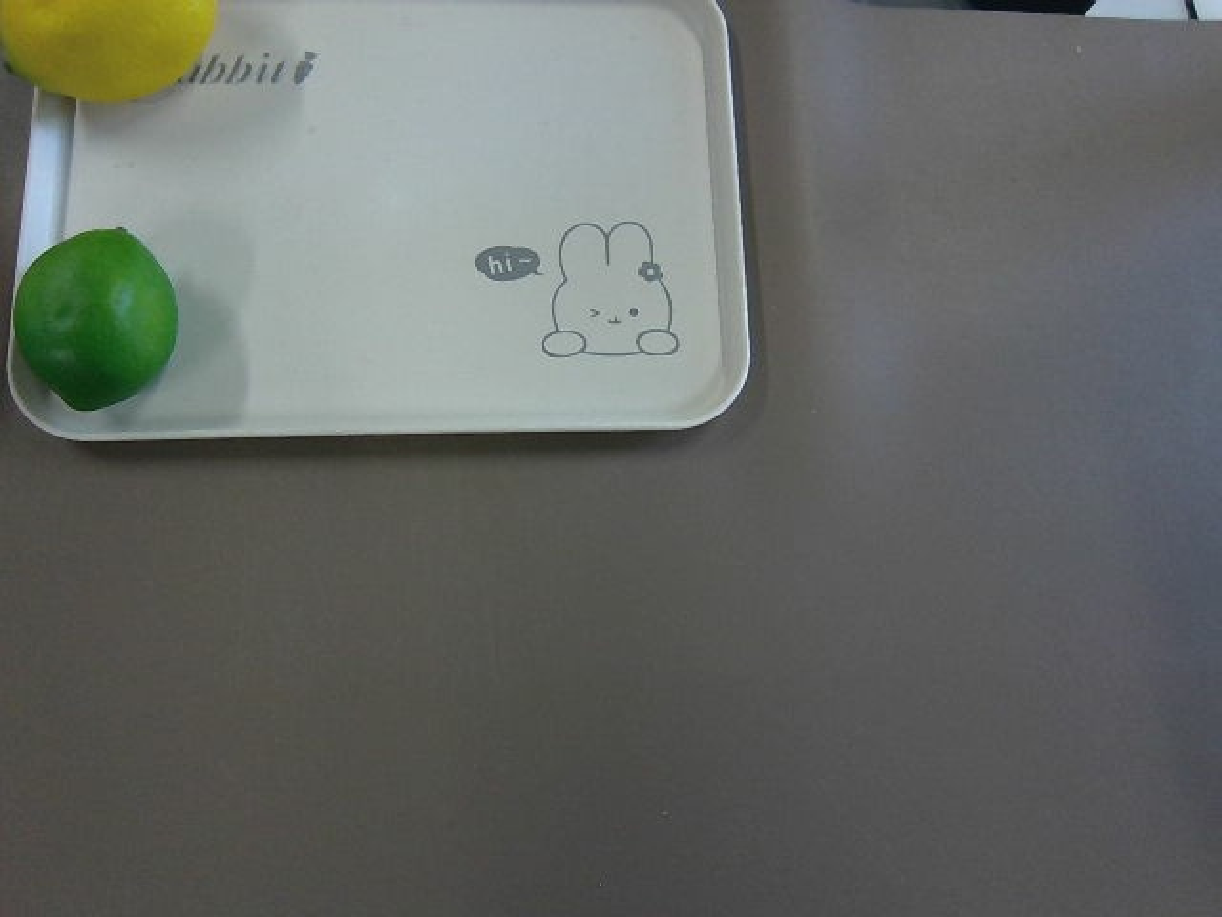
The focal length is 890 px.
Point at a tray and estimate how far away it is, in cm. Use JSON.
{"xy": [426, 214], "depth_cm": 39.6}
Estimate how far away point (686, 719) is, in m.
0.36
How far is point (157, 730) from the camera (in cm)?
35.0
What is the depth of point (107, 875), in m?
0.34
